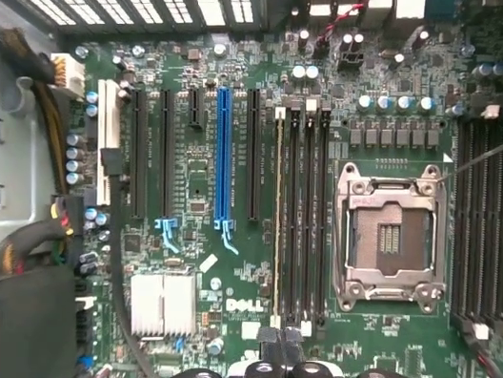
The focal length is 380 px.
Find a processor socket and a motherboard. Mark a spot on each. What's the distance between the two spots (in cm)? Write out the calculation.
Processor socket: at (390, 220), depth ~ 25.9 cm
Motherboard: at (296, 198), depth ~ 26.2 cm
Difference in the image plane ~ 6.6 cm
Depth difference = 26.2 - 25.9 = 0.3 cm
Total distance = sqrt(difference in the image plane**2 + depth difference**2) = sqrt(6.6**2 + 0.3**2) = 6.6 cm
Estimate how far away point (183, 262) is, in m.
0.271
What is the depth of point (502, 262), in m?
0.255
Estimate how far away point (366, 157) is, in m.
0.261
